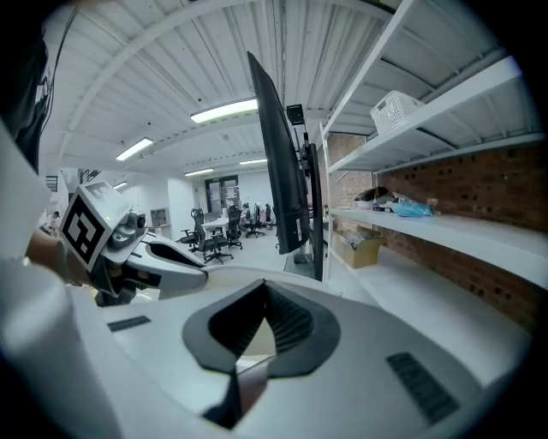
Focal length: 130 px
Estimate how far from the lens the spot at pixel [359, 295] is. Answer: approx. 102.7 centimeters
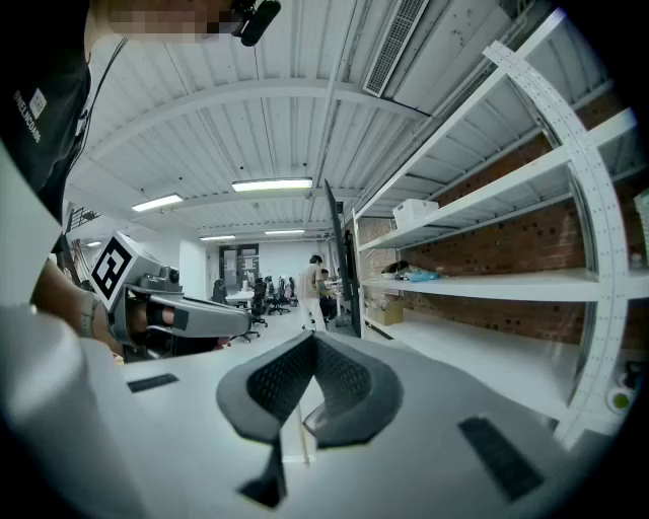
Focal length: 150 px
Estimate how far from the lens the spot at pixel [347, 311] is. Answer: approx. 400.4 centimeters
